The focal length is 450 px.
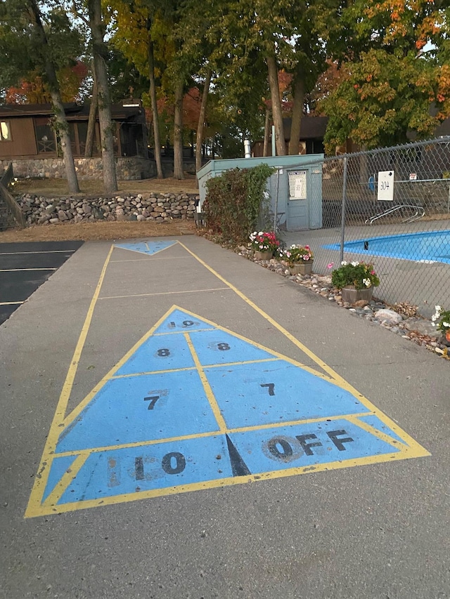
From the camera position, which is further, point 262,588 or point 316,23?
point 316,23

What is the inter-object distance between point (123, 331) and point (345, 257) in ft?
23.3

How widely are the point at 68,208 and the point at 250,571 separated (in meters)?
23.0

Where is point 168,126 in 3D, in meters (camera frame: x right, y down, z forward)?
(-5.65, -17.26, 44.50)

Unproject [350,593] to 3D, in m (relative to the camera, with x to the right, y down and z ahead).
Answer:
(0.62, 1.45, 2.21)

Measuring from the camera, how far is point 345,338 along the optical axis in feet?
19.1

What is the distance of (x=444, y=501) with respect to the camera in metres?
2.82

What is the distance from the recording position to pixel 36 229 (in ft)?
69.8

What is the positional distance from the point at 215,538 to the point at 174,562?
269 mm

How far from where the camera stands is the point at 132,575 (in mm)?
2352

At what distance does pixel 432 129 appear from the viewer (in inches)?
813

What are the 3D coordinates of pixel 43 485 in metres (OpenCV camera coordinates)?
(-1.27, 1.31, 3.12)

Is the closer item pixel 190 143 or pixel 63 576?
pixel 63 576

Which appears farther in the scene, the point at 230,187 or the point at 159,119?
the point at 159,119

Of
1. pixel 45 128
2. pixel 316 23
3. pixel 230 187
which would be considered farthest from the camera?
pixel 45 128

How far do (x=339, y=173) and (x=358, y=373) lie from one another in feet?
88.4

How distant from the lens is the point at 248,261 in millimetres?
12227

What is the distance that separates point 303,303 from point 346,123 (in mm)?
16892

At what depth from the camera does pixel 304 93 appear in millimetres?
25547

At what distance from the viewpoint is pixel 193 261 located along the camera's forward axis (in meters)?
12.6

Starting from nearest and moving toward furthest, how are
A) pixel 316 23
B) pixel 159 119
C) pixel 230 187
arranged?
1. pixel 230 187
2. pixel 316 23
3. pixel 159 119

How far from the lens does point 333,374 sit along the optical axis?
4758mm

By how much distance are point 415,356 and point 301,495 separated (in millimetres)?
2867
